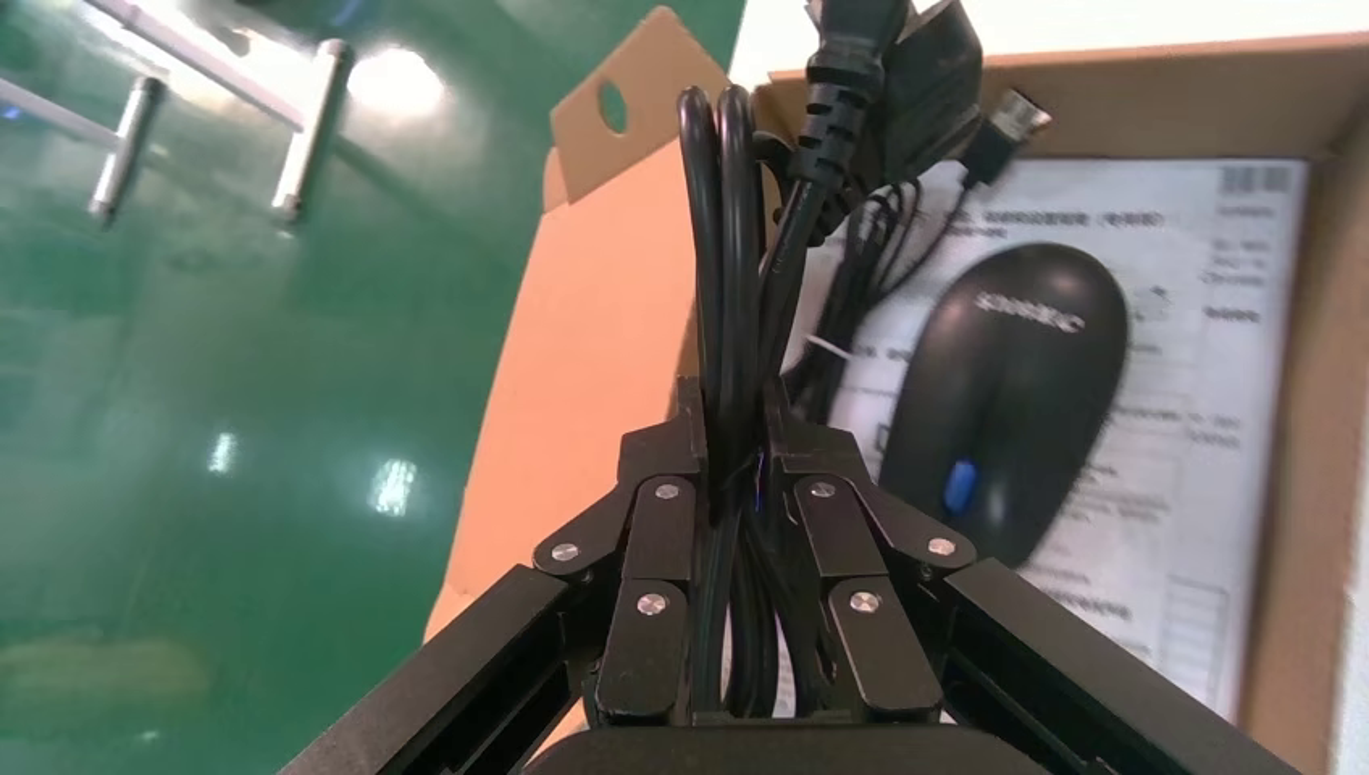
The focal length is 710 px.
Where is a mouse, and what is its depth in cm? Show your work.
Location: (1019, 380)
Edge pixels: (916, 350), (1098, 433)
Size in pixels = √((1098 - 916)² + (433 - 350)²) = 200 px
True size ≈ 6.0 cm
Distance = focal length × true size / size in pixels = 710 × 6.0 / 200 = 21.3 cm
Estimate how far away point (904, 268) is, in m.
0.263
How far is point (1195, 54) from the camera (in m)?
0.193
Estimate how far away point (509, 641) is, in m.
0.092
